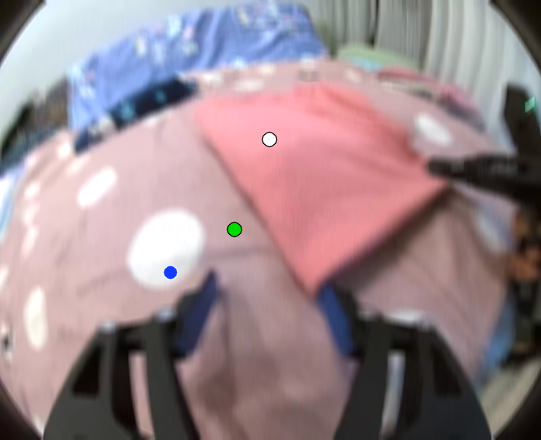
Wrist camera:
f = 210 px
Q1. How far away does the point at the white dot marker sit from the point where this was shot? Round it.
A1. About 6 inches

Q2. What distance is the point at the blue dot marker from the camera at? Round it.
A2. About 5 inches

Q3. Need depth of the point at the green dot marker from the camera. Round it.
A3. About 6 inches

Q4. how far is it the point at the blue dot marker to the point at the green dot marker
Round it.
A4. About 2 inches

